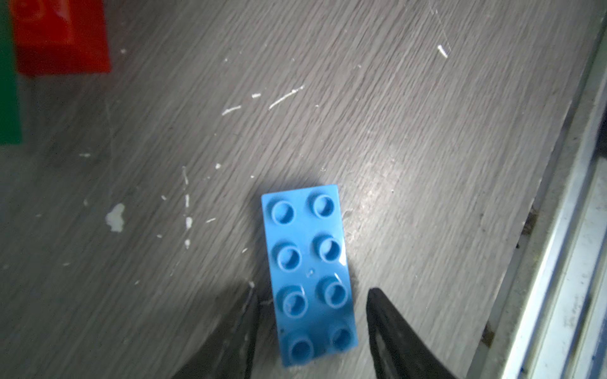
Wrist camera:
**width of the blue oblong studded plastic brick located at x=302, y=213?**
3.1 cm

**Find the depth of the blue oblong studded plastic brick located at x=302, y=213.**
8.4 cm

